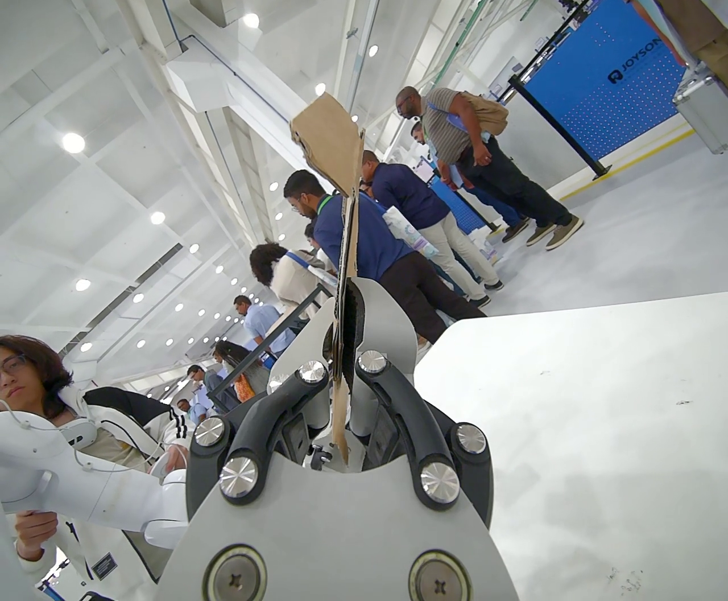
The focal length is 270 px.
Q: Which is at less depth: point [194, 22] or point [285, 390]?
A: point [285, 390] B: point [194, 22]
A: A
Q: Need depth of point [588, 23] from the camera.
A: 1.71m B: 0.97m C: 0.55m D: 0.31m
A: A
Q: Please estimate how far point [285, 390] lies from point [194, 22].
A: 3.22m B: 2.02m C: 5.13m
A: A
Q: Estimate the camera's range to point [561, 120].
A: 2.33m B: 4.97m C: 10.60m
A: A
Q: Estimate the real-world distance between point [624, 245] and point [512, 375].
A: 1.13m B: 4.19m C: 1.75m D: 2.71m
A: C
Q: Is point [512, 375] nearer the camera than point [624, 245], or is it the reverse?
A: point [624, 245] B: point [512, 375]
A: B
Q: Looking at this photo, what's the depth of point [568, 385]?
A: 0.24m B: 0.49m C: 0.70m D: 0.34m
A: D
